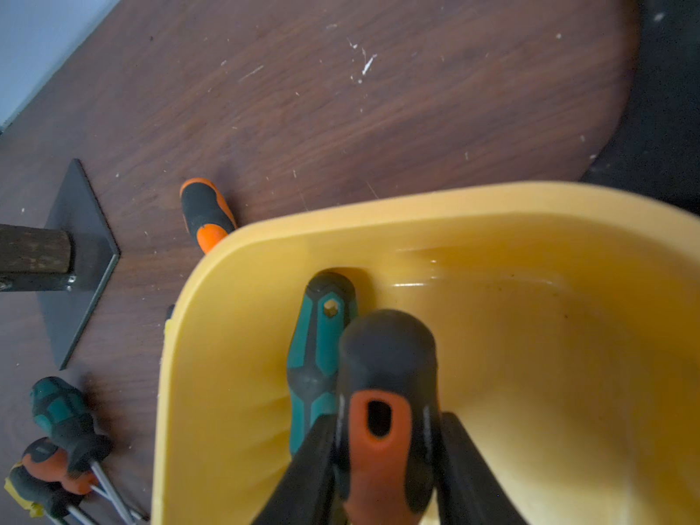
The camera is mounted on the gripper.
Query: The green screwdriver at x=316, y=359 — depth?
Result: 11.6 cm
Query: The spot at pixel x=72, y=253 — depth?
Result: 31.9 cm
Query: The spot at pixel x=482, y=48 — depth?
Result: 12.7 cm
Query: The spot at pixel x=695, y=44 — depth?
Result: 8.0 cm
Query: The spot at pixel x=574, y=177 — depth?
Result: 10.5 cm
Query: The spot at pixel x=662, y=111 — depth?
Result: 8.3 cm
